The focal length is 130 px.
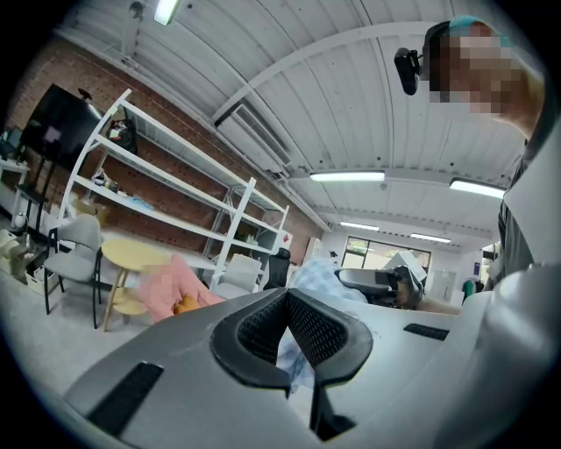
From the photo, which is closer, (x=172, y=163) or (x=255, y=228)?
(x=172, y=163)

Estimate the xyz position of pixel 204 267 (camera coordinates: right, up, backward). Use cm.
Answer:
(-105.7, -57.7, -158.2)

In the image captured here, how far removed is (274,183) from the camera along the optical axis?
3.153m

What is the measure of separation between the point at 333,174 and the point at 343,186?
1084 millimetres

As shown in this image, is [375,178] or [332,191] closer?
[375,178]

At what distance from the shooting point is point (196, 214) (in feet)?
6.601

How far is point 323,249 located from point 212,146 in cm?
584.1

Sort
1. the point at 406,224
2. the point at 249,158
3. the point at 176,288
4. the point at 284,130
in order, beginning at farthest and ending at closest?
the point at 406,224 > the point at 249,158 > the point at 284,130 > the point at 176,288

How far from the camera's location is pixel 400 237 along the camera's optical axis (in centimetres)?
444.1

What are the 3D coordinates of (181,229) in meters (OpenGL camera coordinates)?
(-1.653, -0.083, -1.829)

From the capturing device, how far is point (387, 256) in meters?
4.604

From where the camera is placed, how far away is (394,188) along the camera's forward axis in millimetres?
2214

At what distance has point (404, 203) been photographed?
8.185 ft

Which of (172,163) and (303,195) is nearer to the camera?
(172,163)

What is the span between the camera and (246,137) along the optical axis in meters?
1.900

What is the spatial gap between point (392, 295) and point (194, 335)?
25.3 centimetres

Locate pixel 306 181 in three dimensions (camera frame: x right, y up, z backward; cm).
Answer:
(59.7, 110.1, -333.4)

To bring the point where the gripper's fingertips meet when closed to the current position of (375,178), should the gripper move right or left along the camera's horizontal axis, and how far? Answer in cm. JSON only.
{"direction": "right", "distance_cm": 138.5}

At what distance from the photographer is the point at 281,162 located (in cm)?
235.2

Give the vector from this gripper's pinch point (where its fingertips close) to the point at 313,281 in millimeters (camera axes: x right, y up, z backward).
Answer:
(33, -25, -63)

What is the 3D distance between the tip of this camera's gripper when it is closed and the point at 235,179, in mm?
1946

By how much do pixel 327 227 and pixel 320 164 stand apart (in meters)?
3.336

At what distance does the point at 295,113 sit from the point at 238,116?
80.9cm

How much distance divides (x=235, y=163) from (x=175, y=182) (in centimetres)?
145.0

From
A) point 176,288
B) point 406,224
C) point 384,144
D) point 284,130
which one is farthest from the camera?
point 406,224

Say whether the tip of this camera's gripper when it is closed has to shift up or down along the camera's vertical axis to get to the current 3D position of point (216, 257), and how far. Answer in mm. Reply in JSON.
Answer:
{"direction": "down", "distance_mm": 444}

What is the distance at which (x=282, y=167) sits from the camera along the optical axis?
2.664 m
